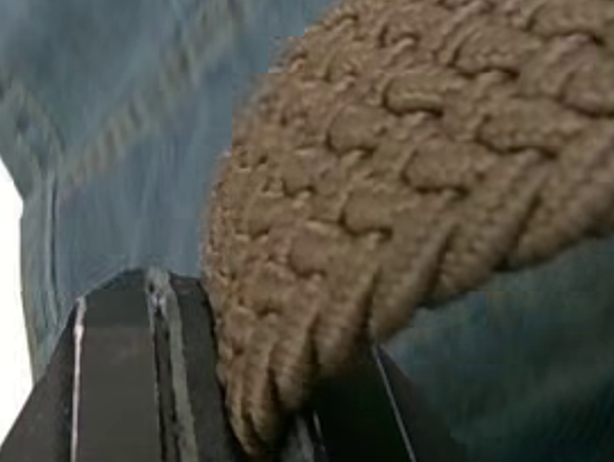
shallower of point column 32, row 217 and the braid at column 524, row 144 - The braid at column 524, row 144
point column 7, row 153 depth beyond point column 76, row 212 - 4.0 cm
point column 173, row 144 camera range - 19.9 cm
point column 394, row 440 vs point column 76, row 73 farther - Point column 76, row 73
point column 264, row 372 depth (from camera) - 6.5 cm
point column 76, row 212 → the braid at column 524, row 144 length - 17.9 cm
